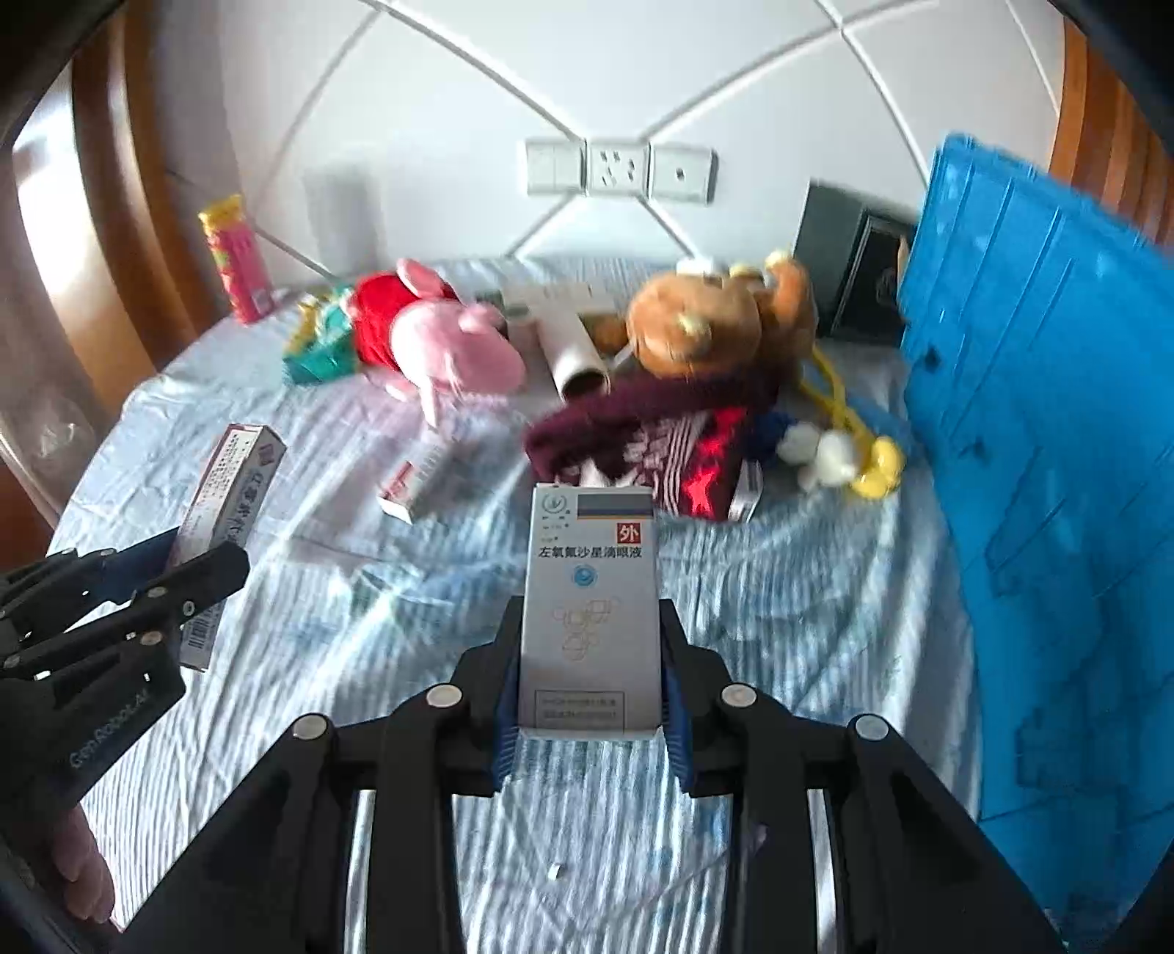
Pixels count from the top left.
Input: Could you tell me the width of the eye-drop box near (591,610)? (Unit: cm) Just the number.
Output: 3.0
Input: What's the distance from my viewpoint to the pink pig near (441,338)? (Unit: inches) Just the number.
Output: 12.0
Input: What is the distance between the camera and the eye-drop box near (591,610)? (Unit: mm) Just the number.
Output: 96
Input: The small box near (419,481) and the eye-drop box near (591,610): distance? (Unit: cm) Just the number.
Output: 24.6
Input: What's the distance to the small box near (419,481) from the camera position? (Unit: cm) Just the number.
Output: 30.8
